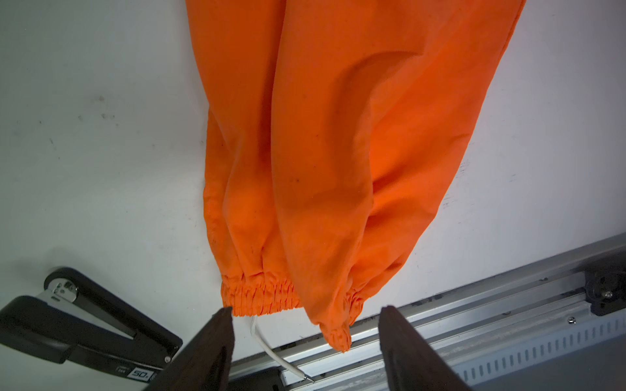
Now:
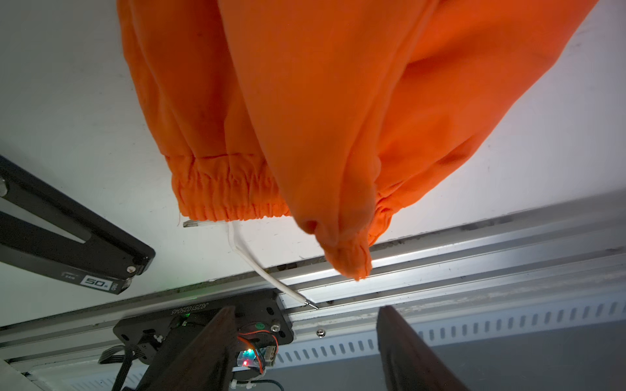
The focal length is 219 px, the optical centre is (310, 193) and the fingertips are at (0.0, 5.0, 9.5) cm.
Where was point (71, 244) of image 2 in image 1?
[123, 341]
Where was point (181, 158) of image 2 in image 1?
[237, 277]
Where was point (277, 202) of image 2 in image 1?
[291, 299]
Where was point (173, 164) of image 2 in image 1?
[231, 281]
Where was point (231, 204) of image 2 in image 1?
[263, 304]
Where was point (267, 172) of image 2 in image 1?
[288, 284]
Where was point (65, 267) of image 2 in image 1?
[119, 362]
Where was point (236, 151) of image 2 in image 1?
[269, 270]
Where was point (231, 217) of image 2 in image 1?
[262, 312]
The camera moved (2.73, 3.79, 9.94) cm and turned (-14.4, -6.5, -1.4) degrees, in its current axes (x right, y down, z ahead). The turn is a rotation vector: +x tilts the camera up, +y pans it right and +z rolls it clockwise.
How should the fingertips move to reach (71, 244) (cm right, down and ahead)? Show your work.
Match in image 1: (123, 341)
Lens distortion: small
Without the rotation = (123, 341) rotated by (14.4, 6.5, 1.4) degrees = (178, 260)
Parallax in x = 178 − 71 = 107 px
Pixels from centre = 178 − 310 = -132 px
Depth = (focal length × move right − pixels from centre × move ahead) ÷ parallax = (219 × 2.73 − (-132) × 9.94) ÷ 107 = (597.87 − (-1312.08)) ÷ 107 = 1909.95 ÷ 107 = 17.9 cm
Right of the camera ≈ -19.6 cm
Down from the camera ≈ 4.0 cm
From the fingertips = (right, down, depth) − fingertips = (-19.6, 4.0, 17.9) − (0.0, 5.0, 9.5) = (-19.6, -1.0, 8.4) cm
Would the fingertips close on that exact spot? no
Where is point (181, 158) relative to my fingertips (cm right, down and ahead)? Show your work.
Match in image 1: (237, 277)
Lens distortion: small
Without the rotation = (237, 277) rotated by (14.4, 6.5, 1.4) degrees = (266, 215)
Parallax in x = 266 − 181 = 85 px
Pixels from centre = 266 − 310 = -44 px
Depth = (focal length × move right − pixels from centre × move ahead) ÷ parallax = (219 × 2.73 − (-44) × 9.94) ÷ 85 = (597.87 − (-437.36)) ÷ 85 = 1035.23 ÷ 85 = 12.2 cm
Right of the camera ≈ -7.2 cm
Down from the camera ≈ -1.8 cm
From the fingertips = (right, down, depth) − fingertips = (-7.2, -1.8, 12.2) − (0.0, 5.0, 9.5) = (-7.2, -6.8, 2.7) cm
Would the fingertips close on that exact spot? no
